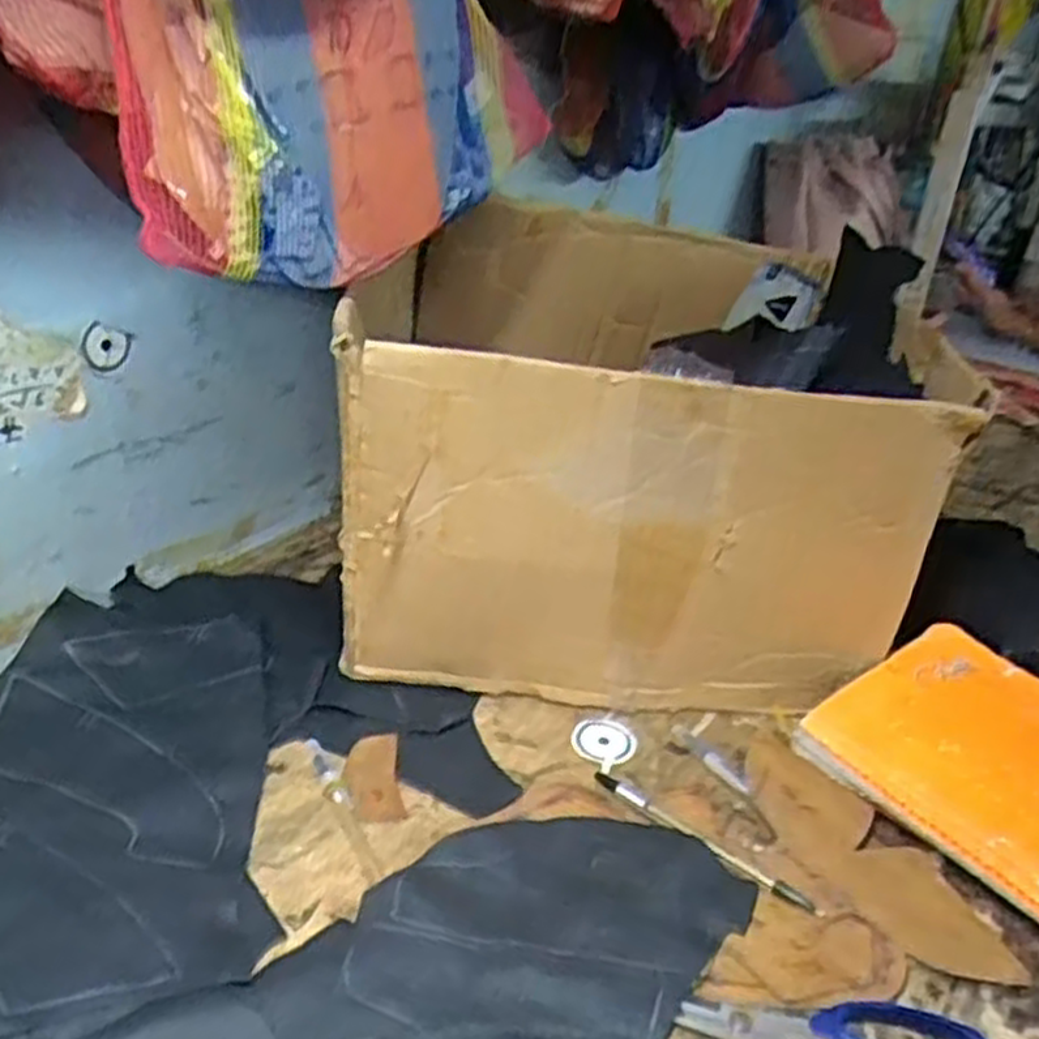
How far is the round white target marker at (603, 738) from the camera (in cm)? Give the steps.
Edge pixels: (570, 741), (637, 741)
True size across the line of sight ~ 4.3 cm
Size in the image = 637 - 570 = 67 px
Focal length ~ 960 px
Depth = focal length * true size / size in the image = 960 * 4.3 / 67 = 61.6 cm
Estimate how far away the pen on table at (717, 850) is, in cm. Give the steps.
Edge pixels: (594, 773), (816, 913)
True size across the line of sight ~ 14.4 cm
Size in the image = sqrt((816 - 594)**2 + (913 - 773)**2) = 262 px
Depth = focal length * true size / size in the image = 960 * 14.4 / 262 = 52.8 cm
